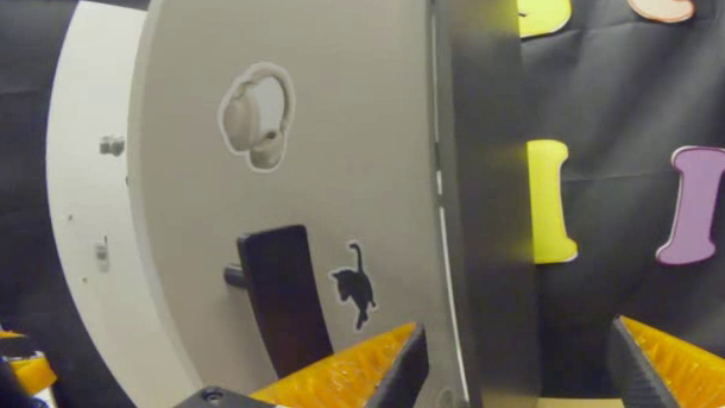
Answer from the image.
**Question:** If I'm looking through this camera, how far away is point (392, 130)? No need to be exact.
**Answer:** ~10 in

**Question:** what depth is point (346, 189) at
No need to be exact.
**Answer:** ~9 in

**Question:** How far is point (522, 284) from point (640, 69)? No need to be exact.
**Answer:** ~22 in

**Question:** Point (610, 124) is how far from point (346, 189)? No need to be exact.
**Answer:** ~26 in

